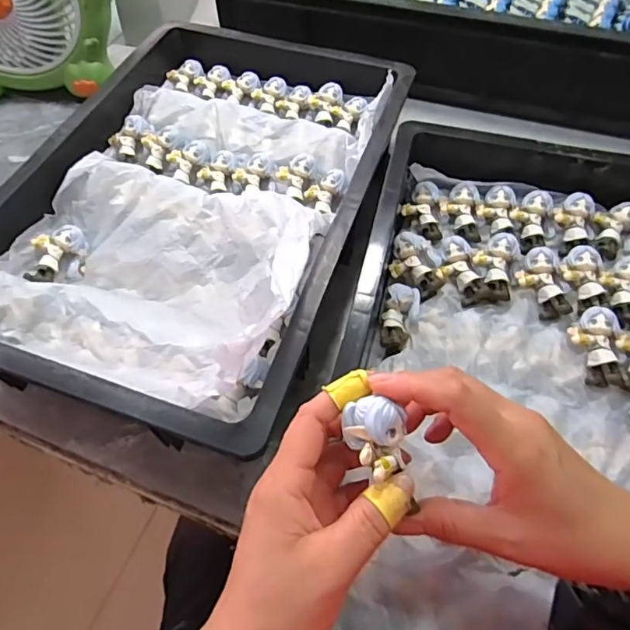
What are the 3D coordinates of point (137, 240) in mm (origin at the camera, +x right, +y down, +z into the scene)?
(-160, -69, 455)

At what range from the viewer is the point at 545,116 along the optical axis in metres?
0.597

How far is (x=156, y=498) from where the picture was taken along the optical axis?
409 mm

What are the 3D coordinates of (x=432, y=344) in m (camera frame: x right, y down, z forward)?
(0.097, 0.023, 0.435)

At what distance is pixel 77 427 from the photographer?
42.3 centimetres

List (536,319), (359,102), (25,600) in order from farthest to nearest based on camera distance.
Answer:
(25,600) → (359,102) → (536,319)

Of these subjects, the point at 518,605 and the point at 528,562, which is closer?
the point at 528,562

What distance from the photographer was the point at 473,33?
563mm

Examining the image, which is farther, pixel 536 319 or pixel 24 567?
pixel 24 567

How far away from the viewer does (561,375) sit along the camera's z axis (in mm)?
419

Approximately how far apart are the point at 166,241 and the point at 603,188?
0.418 metres

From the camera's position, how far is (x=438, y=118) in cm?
61.6

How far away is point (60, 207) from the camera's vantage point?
0.471 m

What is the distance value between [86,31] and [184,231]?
0.311m

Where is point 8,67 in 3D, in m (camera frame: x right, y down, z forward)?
(-0.370, -0.299, 0.582)

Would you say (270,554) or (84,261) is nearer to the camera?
(270,554)

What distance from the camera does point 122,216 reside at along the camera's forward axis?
0.471 meters

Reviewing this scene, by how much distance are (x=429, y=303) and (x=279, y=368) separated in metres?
0.165

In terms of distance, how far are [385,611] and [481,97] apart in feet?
1.811

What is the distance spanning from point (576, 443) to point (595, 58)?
0.405m

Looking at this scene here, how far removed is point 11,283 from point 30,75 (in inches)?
13.09

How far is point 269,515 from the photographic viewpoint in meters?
0.247

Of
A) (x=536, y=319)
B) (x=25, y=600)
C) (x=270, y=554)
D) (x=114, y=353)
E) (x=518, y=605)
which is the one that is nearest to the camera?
(x=270, y=554)
